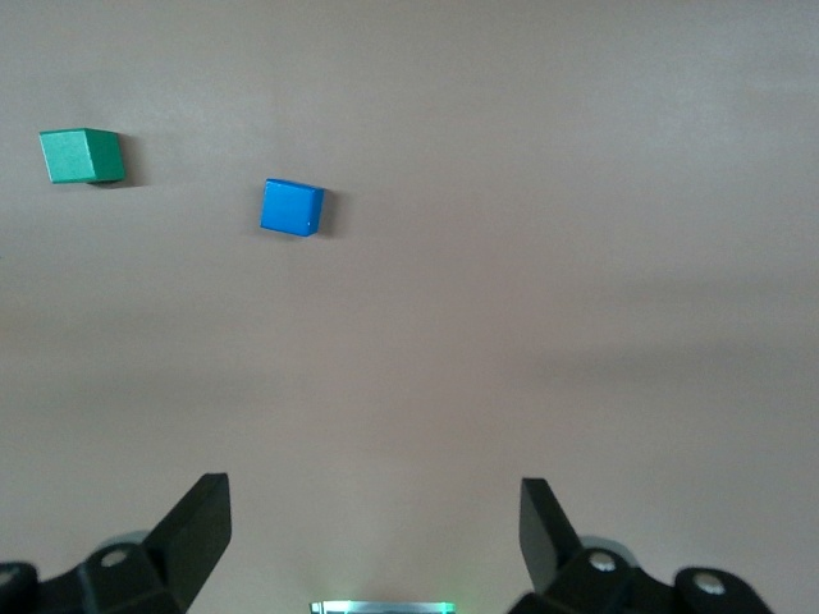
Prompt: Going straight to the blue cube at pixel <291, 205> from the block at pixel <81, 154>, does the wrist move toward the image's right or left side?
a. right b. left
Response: a

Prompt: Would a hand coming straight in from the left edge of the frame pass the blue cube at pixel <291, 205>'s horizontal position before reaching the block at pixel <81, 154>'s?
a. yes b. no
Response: b

